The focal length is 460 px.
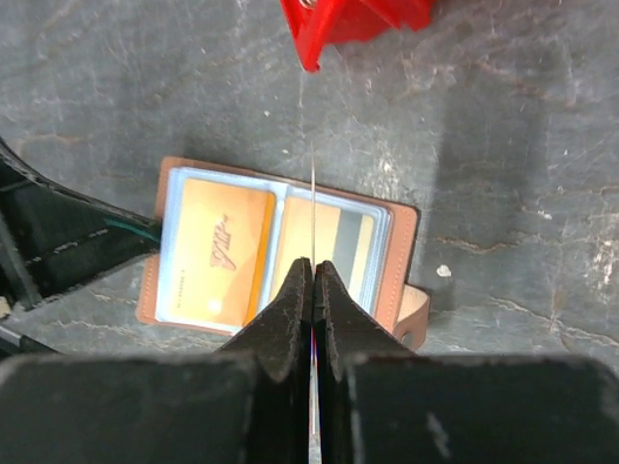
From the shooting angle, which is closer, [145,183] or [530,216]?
[530,216]

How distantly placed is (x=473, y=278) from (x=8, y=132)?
0.392 meters

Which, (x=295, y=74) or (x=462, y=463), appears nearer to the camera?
(x=462, y=463)

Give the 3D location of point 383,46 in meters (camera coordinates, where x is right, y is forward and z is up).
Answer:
(0.039, 0.236, 0.097)

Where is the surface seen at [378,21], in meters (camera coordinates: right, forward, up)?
(0.033, 0.211, 0.099)

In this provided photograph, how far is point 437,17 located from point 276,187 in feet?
0.406

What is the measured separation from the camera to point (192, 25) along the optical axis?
291mm

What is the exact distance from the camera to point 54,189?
24.4 centimetres

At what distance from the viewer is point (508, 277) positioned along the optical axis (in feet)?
0.732

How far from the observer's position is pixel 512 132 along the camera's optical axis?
0.700 ft

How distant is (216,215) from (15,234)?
0.102m

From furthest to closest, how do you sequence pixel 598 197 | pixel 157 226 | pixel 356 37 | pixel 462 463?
1. pixel 157 226
2. pixel 356 37
3. pixel 598 197
4. pixel 462 463

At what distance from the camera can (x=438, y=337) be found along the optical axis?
0.797 feet

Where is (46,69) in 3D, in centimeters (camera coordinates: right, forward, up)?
(-20.8, 36.1, 12.8)

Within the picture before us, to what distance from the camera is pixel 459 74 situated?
0.725 feet

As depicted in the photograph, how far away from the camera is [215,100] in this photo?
0.951ft

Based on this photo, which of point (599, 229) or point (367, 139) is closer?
point (599, 229)

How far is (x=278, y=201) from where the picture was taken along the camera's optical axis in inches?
10.52

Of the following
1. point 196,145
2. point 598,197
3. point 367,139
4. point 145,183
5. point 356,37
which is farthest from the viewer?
point 145,183

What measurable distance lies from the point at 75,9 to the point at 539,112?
329 millimetres

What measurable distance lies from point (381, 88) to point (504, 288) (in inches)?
4.71

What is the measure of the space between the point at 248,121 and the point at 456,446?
26.7cm

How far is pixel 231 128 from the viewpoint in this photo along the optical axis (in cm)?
28.7
